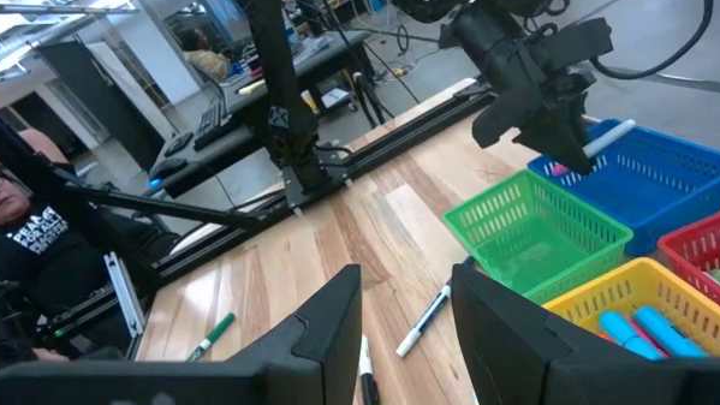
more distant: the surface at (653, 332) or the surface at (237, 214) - the surface at (237, 214)
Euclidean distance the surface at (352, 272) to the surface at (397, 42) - 4507 mm
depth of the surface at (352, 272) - 100 mm
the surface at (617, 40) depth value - 2546 mm
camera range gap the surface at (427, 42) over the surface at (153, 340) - 3522 mm
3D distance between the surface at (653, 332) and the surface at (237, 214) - 624 mm
